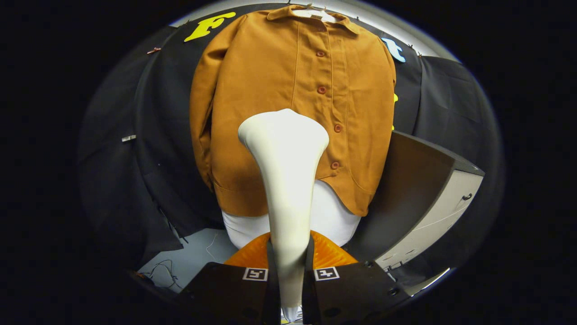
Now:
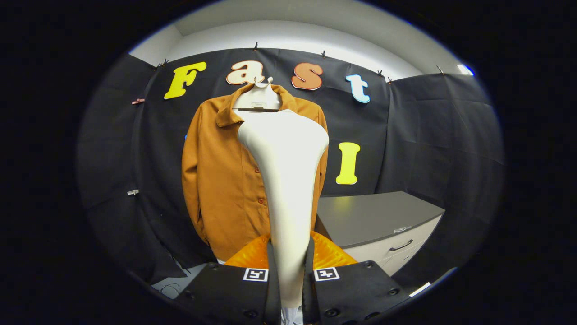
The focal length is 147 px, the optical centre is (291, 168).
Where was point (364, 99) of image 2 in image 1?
[401, 58]
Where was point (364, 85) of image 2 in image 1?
[399, 49]
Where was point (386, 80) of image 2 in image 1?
[417, 54]
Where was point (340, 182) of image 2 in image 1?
hidden
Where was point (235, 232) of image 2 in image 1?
hidden
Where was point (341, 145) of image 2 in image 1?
hidden
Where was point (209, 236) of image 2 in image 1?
[221, 163]
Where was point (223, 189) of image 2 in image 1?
[265, 76]
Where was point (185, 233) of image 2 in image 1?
[188, 186]
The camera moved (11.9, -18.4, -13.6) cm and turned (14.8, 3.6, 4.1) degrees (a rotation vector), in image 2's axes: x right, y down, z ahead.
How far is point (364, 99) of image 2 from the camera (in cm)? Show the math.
In image 1: (401, 58)
Lens distortion: too large to triangulate
Estimated depth ≈ 85.0 cm
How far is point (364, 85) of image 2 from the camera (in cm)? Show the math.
In image 1: (399, 49)
Lens distortion: too large to triangulate
Estimated depth ≈ 83.5 cm
